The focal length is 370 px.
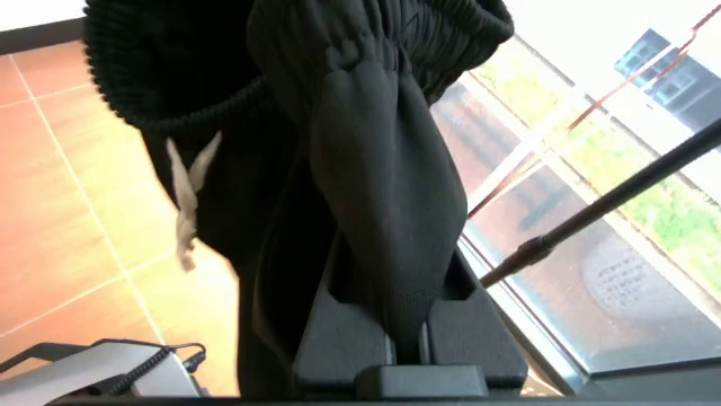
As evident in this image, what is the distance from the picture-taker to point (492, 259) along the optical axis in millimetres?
1319

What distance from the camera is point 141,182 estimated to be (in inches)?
49.29

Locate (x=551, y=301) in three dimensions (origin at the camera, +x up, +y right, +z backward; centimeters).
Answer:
(-32.6, 64.3, -120.2)

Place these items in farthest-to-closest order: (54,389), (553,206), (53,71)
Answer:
(53,71)
(553,206)
(54,389)

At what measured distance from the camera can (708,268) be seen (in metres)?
0.771

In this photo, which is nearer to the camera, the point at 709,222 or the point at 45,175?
the point at 709,222

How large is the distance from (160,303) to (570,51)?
49.89 inches

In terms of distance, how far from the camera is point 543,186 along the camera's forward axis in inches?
39.85

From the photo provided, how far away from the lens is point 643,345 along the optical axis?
1006 mm

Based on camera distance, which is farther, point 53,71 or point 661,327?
point 53,71

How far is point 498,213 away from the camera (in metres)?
1.202

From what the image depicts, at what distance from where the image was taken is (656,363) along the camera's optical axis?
100.1cm

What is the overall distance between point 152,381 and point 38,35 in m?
1.424

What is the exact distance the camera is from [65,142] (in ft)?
4.117

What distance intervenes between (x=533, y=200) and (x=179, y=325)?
1.106 metres

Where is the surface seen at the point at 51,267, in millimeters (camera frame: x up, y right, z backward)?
(-188, -901, -1049)

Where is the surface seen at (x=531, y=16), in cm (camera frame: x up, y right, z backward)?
(43.0, 39.6, -82.4)

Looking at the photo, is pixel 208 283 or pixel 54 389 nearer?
pixel 54 389

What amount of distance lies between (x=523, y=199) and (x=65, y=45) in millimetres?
1857

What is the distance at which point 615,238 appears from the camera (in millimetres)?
912

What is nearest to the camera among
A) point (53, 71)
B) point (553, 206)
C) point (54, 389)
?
point (54, 389)

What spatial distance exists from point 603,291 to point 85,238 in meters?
1.555

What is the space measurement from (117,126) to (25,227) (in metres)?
0.455
